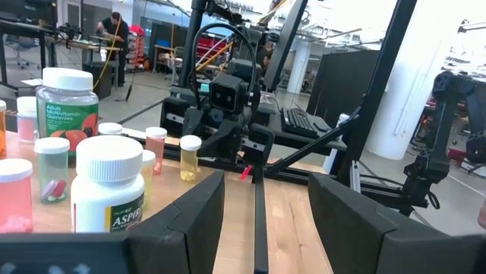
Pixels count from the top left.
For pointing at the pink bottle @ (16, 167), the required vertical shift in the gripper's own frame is down.
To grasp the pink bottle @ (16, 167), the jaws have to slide left.
